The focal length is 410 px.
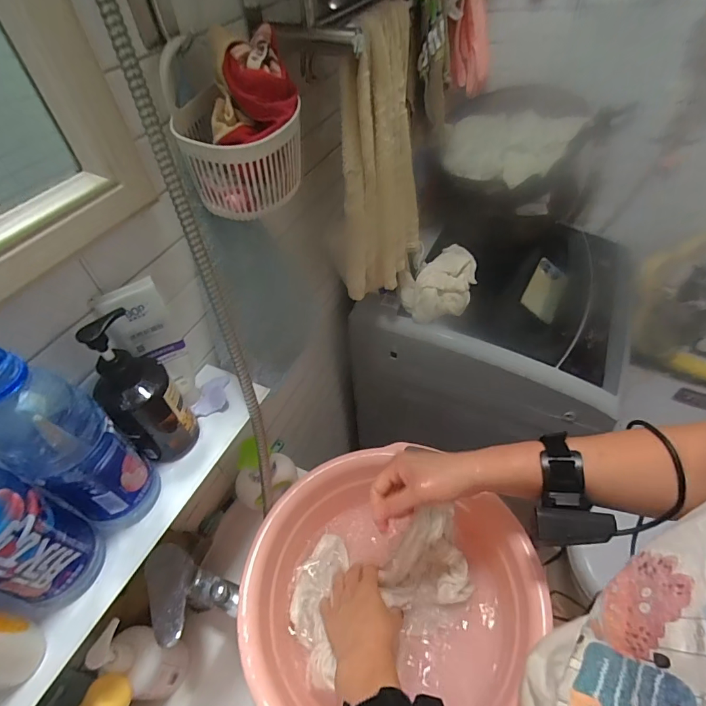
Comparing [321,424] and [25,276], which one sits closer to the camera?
[25,276]

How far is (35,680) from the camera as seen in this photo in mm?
322

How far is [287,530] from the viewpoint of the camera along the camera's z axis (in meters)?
0.531

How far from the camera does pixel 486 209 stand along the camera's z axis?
830 mm

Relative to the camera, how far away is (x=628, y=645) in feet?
0.896

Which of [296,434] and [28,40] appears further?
[296,434]

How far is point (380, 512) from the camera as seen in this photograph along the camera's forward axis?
1.405 ft

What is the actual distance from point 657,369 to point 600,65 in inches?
26.82

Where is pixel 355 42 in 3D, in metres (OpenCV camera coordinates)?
(0.003, -0.318, 0.424)

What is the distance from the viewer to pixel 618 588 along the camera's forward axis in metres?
0.301

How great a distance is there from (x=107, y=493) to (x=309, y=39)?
0.492 meters

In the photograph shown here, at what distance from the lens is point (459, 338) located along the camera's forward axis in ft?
2.409

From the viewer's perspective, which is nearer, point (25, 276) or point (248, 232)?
point (25, 276)

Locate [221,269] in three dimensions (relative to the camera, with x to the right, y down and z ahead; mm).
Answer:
(-155, -98, 484)

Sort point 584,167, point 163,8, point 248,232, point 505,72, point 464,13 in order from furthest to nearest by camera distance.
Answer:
point 584,167
point 505,72
point 464,13
point 248,232
point 163,8

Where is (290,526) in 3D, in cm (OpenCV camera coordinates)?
(-8.1, 22.7, 53.3)

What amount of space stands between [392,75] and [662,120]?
630 millimetres

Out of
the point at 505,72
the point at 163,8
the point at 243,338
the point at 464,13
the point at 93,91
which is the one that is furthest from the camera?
the point at 505,72

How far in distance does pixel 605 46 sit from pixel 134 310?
874 mm

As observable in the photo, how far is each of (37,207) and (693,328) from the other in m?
1.181

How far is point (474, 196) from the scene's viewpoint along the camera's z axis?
0.798 m

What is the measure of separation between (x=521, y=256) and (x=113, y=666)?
0.974 m

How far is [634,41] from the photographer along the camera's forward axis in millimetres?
717
